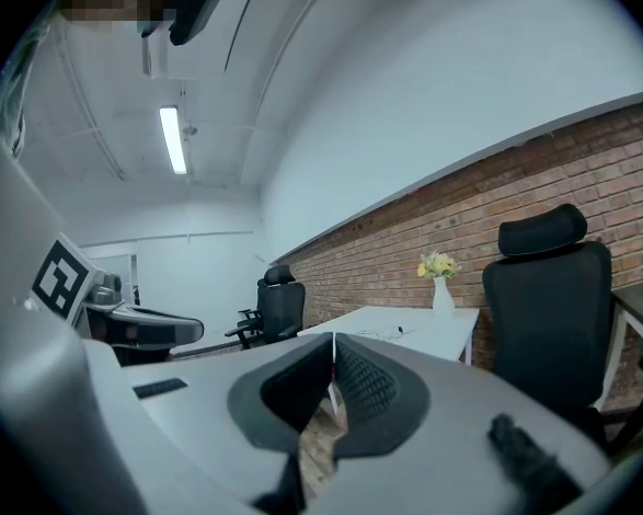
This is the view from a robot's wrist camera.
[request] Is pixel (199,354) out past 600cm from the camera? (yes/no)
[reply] No
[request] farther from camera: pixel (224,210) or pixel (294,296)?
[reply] Pixel (224,210)
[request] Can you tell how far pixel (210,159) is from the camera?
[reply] 240cm
